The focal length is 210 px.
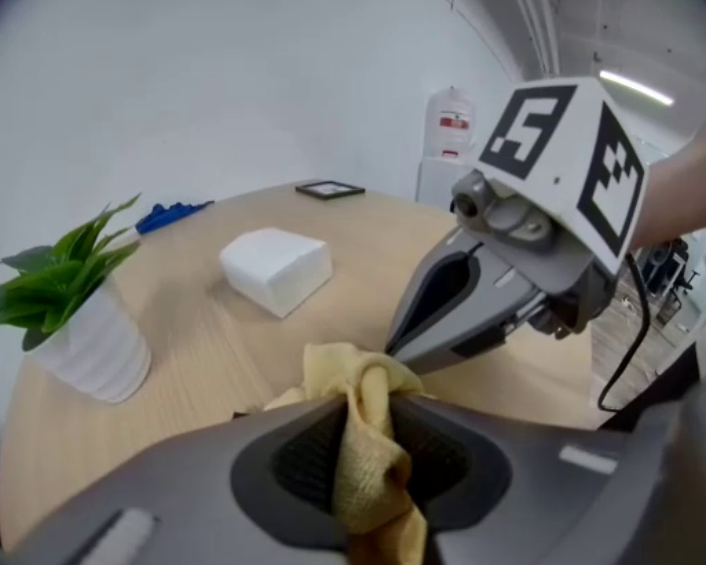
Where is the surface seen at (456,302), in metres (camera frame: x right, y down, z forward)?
(0.061, 0.011, 0.115)

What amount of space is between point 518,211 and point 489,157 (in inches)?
1.43

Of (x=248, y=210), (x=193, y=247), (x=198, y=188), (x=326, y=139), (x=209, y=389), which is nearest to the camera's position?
(x=209, y=389)

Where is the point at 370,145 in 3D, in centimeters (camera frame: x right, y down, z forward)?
(9.1, -72.9, 99.5)

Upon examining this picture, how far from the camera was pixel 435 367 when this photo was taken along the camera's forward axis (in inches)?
4.87

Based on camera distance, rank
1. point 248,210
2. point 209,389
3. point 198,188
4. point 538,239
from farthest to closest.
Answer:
1. point 198,188
2. point 248,210
3. point 209,389
4. point 538,239

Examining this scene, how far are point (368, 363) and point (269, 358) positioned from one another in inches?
4.01

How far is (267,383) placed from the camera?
14.9 cm

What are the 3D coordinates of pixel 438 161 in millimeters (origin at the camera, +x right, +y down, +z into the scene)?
(553, -799, 1207)

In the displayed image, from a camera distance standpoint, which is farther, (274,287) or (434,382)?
(274,287)

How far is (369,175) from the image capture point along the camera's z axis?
109.4cm

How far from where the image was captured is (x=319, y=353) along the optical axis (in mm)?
131

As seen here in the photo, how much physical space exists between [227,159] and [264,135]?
0.164 m

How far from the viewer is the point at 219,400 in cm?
13.3

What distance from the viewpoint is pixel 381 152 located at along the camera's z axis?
106.4cm

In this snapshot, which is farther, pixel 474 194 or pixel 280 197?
pixel 280 197

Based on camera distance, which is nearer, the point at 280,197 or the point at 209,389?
the point at 209,389

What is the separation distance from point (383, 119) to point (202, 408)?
1.310 m

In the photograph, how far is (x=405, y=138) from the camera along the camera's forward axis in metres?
1.125

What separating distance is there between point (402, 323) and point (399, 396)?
0.184 feet

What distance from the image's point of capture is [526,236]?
0.262 ft

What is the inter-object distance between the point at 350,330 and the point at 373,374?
3.50 inches

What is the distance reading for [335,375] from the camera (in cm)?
11.9
